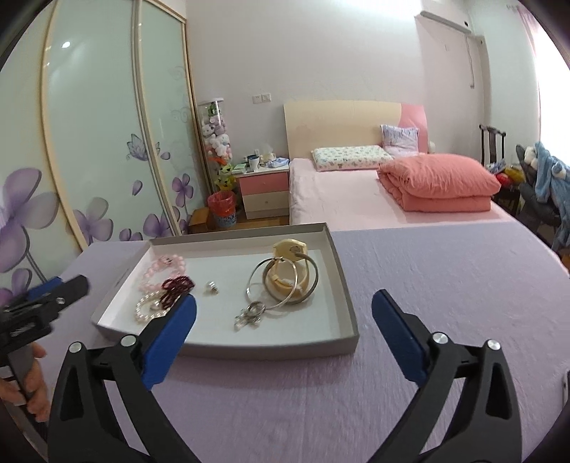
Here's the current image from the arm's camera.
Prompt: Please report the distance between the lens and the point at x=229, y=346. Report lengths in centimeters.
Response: ~16.9 centimeters

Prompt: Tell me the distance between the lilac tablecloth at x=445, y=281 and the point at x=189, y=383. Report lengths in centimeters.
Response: ~33.2 centimeters

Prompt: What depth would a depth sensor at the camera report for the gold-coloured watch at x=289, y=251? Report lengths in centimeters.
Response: ~29.6 centimeters

